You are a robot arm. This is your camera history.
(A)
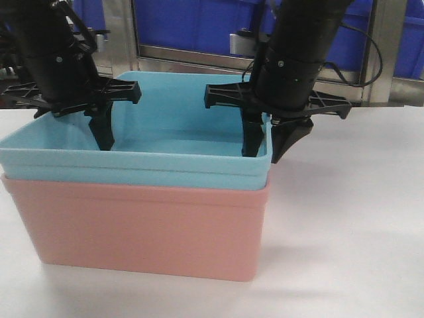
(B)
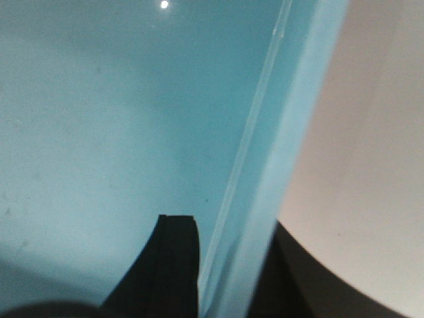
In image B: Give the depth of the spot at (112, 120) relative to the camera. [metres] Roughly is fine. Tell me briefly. The spot at (112, 120) is at a depth of 0.18 m.
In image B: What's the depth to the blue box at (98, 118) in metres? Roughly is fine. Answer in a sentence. Measured from the camera, the blue box at (98, 118) is 0.18 m away.
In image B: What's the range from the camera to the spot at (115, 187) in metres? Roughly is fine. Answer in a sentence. The camera sees the spot at (115, 187) at a depth of 0.18 m.
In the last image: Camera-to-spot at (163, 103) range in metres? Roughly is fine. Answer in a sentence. From where the picture was taken, the spot at (163, 103) is about 0.18 m away.
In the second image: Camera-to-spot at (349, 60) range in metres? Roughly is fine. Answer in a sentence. The estimated depth of the spot at (349, 60) from the camera is 0.17 m.
